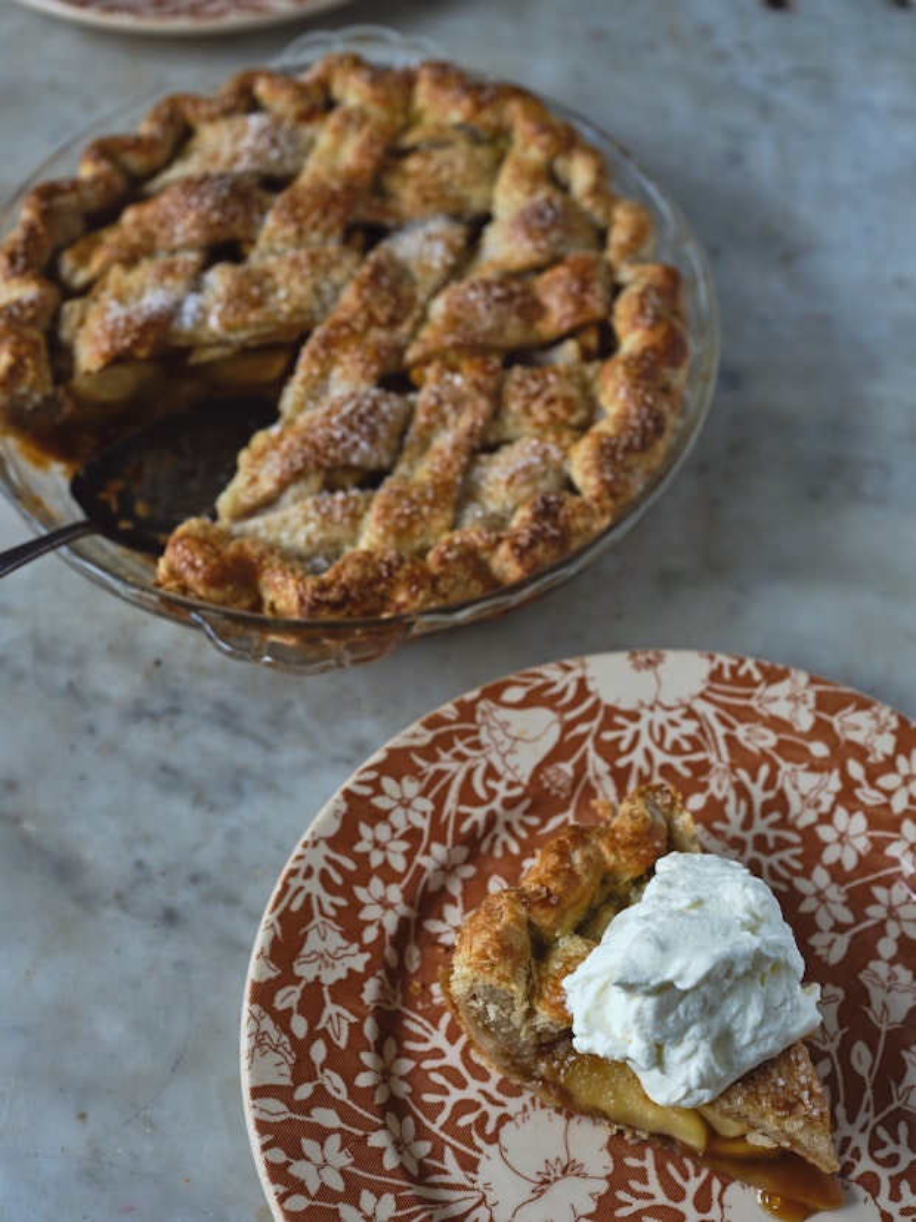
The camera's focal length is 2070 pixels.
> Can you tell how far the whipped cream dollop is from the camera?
568mm
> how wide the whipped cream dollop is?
62mm
